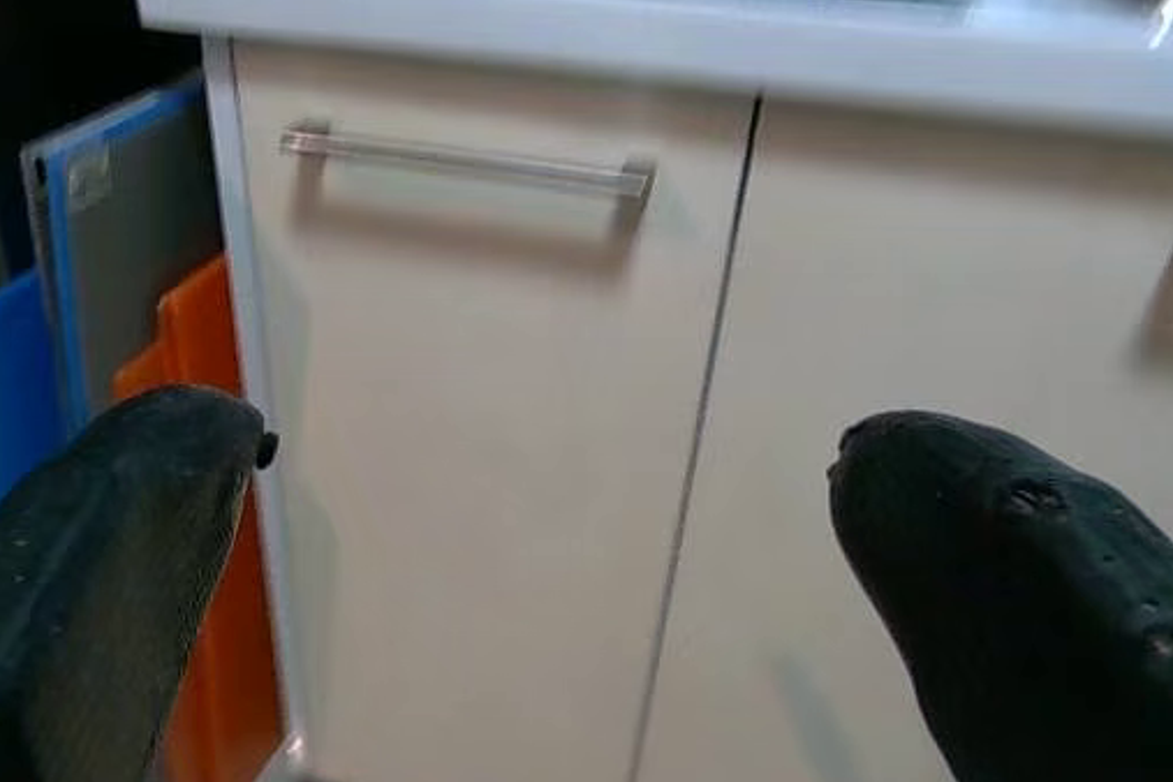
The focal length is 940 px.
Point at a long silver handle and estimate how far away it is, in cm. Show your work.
Pixel: (306, 139)
Edges: (283, 135), (653, 181)
Span in the image = sqrt((653 - 283)^2 + (181 - 135)^2) = 373 px
Physical span: about 21.2 cm
Distance from the camera = focal length * physical span / span in the image = 940 * 21.2 / 373 = 53.4 cm
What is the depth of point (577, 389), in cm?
56.2
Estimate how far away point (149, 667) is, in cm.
7.7
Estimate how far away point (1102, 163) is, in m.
0.407
